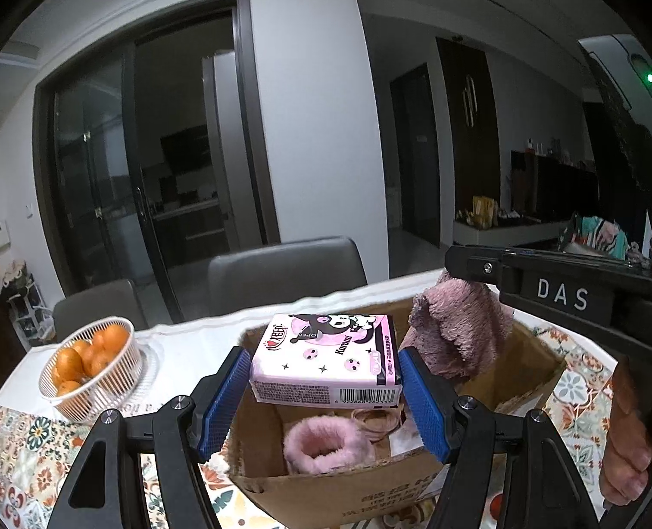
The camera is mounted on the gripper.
<question>How far does the camera sit from the surface at 510,113? Tell me briefly.</question>
<answer>Somewhere near 7 feet.</answer>
<question>Along the viewing direction, how far away is the surface at 222,180? Tell me briefly.</question>
<answer>5 feet from the camera.</answer>
<question>What's the depth of the surface at 273,68 in this frame? Tell me briefly.</question>
<answer>Roughly 3 feet from the viewpoint.</answer>
<question>Tell me how far it is between the surface at 305,227 and the surface at 510,113. Tell me briefly.</question>
<answer>Close to 9 feet.</answer>
